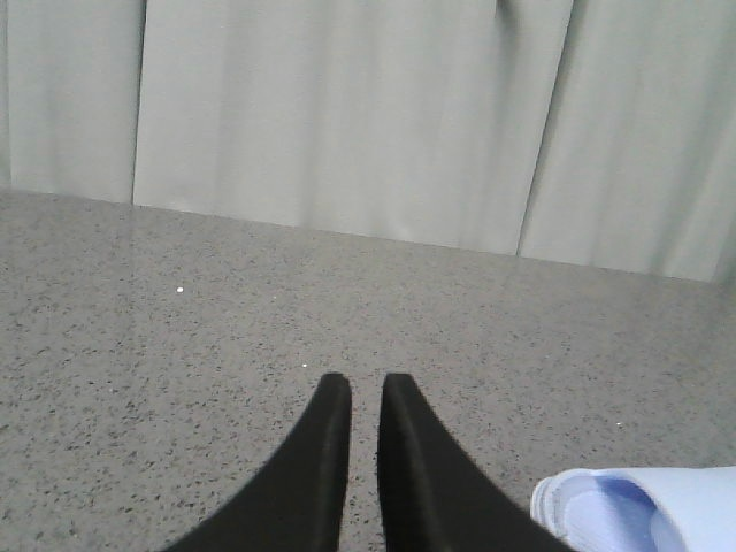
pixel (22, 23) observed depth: 51 cm
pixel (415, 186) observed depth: 63 cm
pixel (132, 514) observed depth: 24 cm
